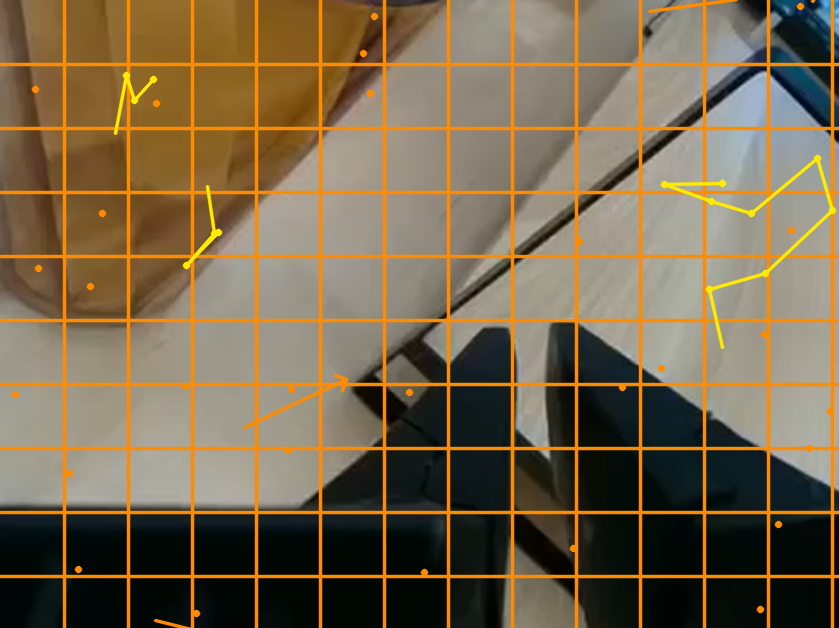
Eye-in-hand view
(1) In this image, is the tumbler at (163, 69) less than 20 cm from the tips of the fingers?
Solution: Yep.
